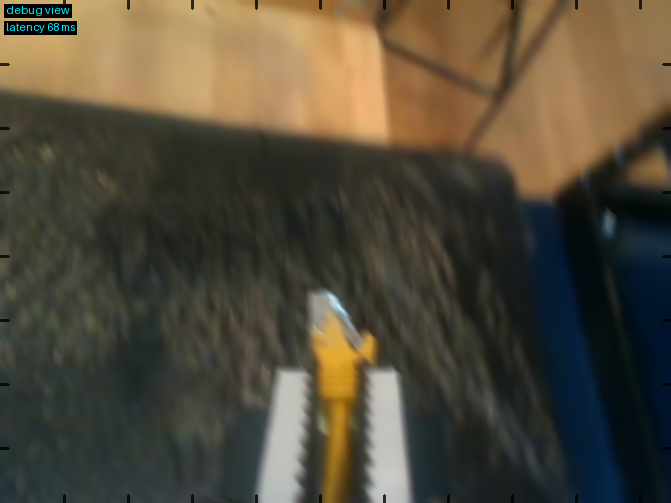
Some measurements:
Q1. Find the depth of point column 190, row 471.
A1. About 0.383 m.

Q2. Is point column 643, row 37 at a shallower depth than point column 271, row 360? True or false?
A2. False.

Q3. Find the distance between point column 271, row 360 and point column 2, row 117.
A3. About 0.237 m.

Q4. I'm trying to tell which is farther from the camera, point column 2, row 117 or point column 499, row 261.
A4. Point column 499, row 261.

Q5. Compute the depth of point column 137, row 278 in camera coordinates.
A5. About 0.412 m.

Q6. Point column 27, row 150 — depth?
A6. About 0.419 m.

